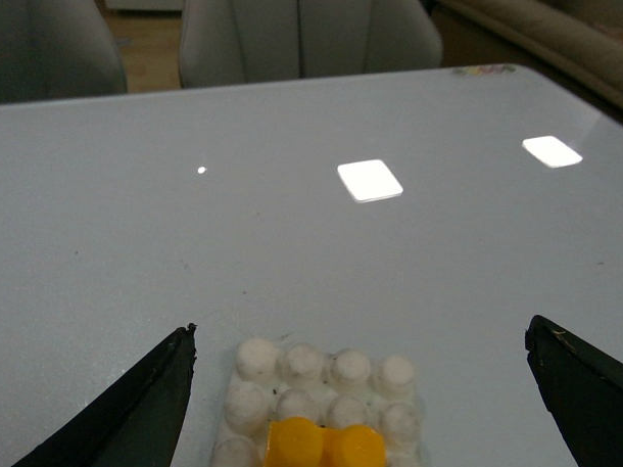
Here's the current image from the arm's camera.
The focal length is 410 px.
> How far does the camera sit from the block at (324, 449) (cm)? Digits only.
19.9
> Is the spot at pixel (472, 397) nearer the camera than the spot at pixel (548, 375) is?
No.
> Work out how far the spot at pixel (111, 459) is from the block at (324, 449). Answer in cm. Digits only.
15.4
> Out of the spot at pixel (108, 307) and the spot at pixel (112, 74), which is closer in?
spot at pixel (108, 307)
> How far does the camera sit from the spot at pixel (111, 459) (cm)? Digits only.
6.7
